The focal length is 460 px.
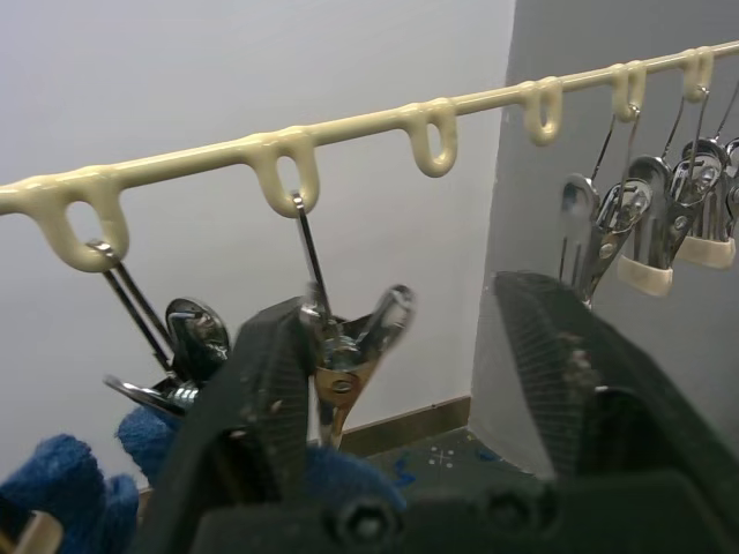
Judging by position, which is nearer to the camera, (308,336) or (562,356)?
(562,356)

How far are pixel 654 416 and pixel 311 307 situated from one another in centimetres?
7.2

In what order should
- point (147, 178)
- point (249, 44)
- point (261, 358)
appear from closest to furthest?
point (261, 358) → point (147, 178) → point (249, 44)

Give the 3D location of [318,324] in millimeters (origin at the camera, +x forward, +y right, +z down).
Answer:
(111, -13, 13)

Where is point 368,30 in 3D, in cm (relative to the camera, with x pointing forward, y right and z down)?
(69.6, -0.1, -37.2)

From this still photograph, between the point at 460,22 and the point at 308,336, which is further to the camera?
the point at 460,22

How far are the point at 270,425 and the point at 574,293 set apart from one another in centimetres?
6.0

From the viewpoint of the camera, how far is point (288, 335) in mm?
89

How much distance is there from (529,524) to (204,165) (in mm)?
119

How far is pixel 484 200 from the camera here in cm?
85.1

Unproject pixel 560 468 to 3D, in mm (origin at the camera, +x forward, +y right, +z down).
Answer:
(74, 31, 32)

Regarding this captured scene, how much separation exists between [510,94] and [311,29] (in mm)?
584

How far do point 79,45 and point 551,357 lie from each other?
692 mm

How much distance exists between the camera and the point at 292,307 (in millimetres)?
101

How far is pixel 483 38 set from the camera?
0.766 m

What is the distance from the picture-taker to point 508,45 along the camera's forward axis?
78.4 centimetres

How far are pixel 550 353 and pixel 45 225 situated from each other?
12.9cm

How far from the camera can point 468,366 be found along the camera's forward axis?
3.361ft

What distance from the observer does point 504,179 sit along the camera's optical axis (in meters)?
0.823

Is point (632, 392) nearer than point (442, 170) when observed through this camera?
Yes

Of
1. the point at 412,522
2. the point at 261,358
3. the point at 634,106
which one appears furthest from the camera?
the point at 634,106

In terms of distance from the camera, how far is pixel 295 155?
13.9 centimetres

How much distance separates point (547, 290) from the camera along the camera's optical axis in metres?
0.089
